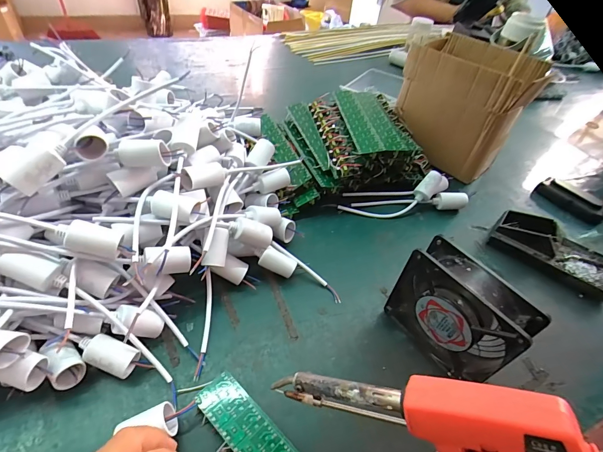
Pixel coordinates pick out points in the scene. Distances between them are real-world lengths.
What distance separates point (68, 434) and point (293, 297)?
24.6 centimetres

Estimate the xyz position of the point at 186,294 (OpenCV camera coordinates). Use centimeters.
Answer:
(-13.6, 8.2, 39.1)

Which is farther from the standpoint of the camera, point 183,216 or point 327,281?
point 327,281

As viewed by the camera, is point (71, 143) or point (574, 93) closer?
point (71, 143)

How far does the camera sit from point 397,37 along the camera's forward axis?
1151 mm

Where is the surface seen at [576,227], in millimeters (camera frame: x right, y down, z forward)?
(443, 3, 531)

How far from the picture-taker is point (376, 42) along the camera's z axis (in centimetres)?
112.8

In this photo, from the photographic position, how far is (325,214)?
20.71 inches

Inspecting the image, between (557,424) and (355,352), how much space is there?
8.79 inches

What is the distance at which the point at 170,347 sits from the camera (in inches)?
13.75

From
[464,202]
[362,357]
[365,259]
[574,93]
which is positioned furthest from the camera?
[574,93]

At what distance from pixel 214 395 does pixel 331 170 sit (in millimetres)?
333

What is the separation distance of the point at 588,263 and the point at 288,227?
0.426 meters

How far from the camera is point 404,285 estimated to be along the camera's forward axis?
0.374 meters

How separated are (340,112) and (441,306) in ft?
1.224

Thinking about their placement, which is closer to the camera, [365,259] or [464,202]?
[365,259]

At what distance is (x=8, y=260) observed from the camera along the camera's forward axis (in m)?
0.289

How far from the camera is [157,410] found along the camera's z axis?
278 millimetres

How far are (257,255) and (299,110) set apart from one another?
331mm

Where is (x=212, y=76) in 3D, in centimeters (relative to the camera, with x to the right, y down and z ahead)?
(-22.5, -37.9, 83.9)

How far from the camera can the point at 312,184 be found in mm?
507

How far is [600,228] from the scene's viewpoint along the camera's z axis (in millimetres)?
544

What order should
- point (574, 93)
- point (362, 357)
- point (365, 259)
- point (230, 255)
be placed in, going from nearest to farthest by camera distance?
1. point (362, 357)
2. point (230, 255)
3. point (365, 259)
4. point (574, 93)
